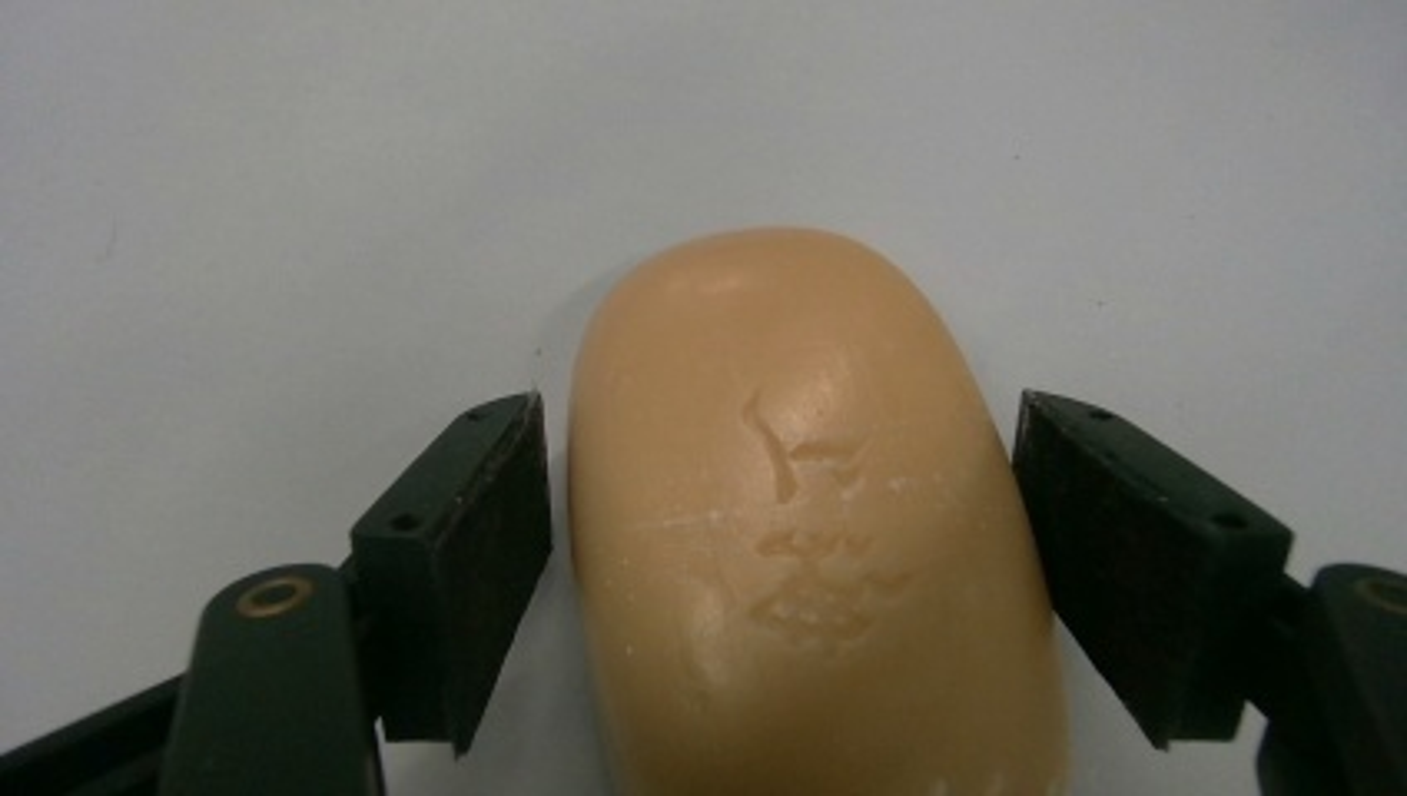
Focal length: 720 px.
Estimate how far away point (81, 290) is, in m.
0.124
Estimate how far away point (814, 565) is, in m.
0.070
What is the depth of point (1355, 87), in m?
0.138
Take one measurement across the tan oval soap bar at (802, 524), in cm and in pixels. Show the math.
Actual size ≈ 4.8 cm
Edges: (574, 553), (1015, 498)
Apparent size = √((1015 − 574)² + (553 − 498)²) = 444 px
